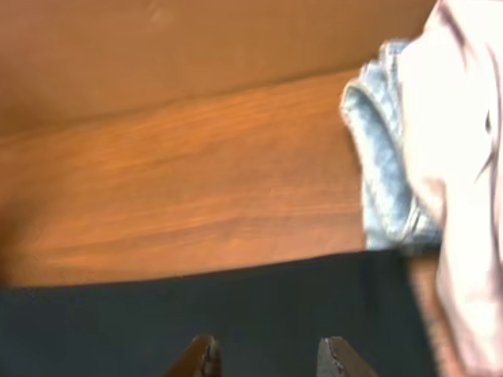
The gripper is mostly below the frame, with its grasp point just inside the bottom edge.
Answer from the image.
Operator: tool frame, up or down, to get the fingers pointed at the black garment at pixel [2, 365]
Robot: down
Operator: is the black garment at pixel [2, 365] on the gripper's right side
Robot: no
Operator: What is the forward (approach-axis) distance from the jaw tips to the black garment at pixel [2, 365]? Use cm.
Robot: approx. 20.2 centimeters
